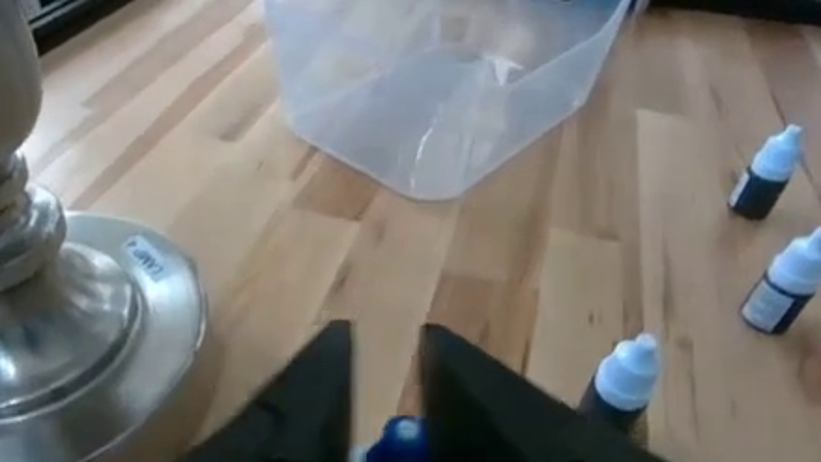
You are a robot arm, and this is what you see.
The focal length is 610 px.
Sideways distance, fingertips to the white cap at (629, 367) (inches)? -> The arm's lateral step to align the jaws with the white cap at (629, 367) is 3 inches right.
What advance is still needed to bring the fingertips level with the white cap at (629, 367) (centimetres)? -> In the pointing direction, the distance still to close between the jaws and the white cap at (629, 367) is 7 centimetres.
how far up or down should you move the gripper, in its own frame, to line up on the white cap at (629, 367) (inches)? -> The gripper's vertical error to the white cap at (629, 367), expressed in its own frame, is 2 inches down.
